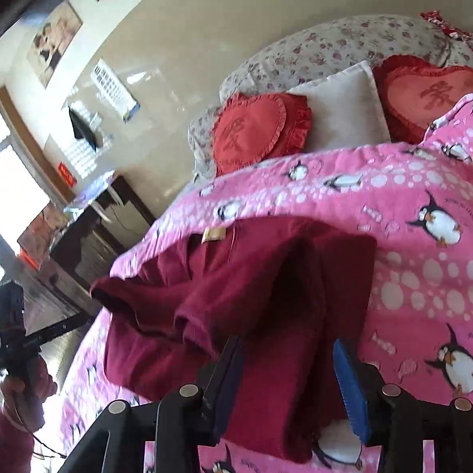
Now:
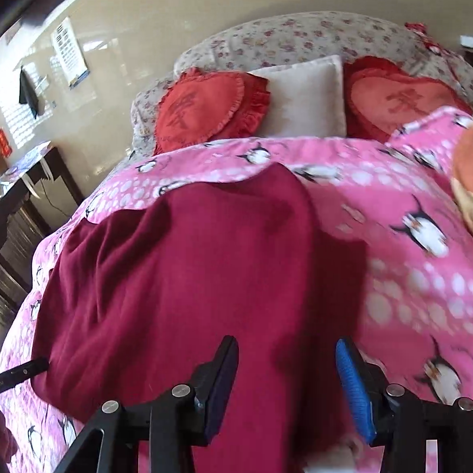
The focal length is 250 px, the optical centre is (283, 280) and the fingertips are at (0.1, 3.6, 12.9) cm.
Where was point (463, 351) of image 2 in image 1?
out of view
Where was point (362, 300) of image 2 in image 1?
[373, 291]
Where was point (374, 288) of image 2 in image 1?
[390, 279]
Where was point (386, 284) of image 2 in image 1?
[403, 274]
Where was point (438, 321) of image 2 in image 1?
[454, 307]
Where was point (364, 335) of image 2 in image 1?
[376, 322]
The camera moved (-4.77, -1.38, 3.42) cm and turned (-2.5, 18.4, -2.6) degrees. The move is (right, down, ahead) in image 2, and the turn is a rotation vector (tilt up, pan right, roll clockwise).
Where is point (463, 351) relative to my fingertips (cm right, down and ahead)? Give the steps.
Match in image 1: out of view, so can't triangulate
Depth ≈ 16.4 cm
Right of the camera ≈ 15.2 cm
Down from the camera ≈ 6.0 cm
Offset = (right, down, depth) − fingertips = (15.2, 6.0, 16.4) − (0.1, 3.6, 12.9) = (15.1, 2.4, 3.5) cm
Between the fingers? no
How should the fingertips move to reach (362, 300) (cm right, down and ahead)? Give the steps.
Match in image 1: (373, 291)
Lens distortion: small
Corrected for the turn = (373, 291) rotated by (2.5, -18.4, 2.6) degrees = (289, 282)
Parallax in x = 289 − 362 = -73 px
Pixels from centre = 289 − 283 = 6 px
Depth = (focal length × move right − pixels from centre × move ahead) ÷ parallax = (250 × (-4.77) − 6 × 3.42) ÷ (-73) = (-1192.5 − 20.52) ÷ (-73) = -1213.02 ÷ (-73) = 16.6 cm
Right of the camera ≈ 5.5 cm
Down from the camera ≈ 1.4 cm
Offset = (right, down, depth) − fingertips = (5.5, 1.4, 16.6) − (0.1, 3.6, 12.9) = (5.4, -2.2, 3.7) cm
Between the fingers? no
